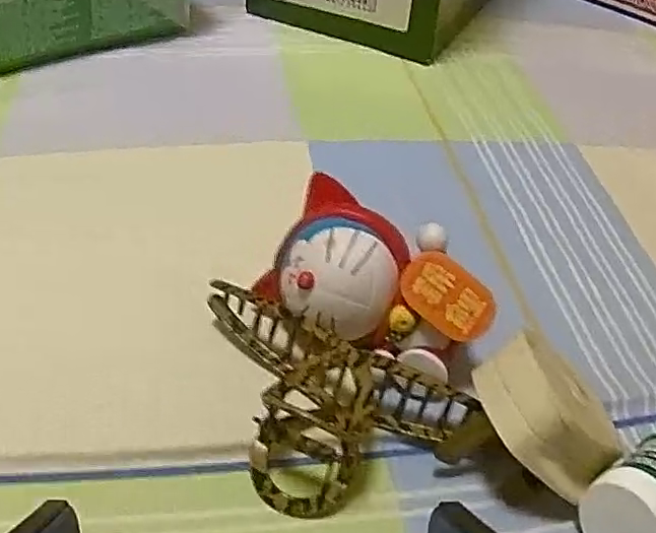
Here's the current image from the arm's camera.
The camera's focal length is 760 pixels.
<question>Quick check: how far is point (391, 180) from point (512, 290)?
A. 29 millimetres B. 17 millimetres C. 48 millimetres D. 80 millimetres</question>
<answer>D</answer>
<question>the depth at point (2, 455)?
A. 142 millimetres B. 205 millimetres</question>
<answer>B</answer>
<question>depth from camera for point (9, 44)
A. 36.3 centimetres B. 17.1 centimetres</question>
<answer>A</answer>
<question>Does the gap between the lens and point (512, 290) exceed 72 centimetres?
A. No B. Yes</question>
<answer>A</answer>
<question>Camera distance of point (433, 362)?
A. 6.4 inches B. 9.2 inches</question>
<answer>B</answer>
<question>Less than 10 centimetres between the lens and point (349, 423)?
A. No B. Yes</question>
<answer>A</answer>
